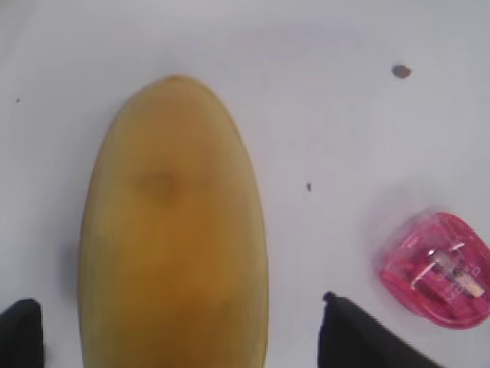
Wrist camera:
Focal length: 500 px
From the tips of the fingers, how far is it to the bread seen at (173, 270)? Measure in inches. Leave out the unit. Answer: 0.7
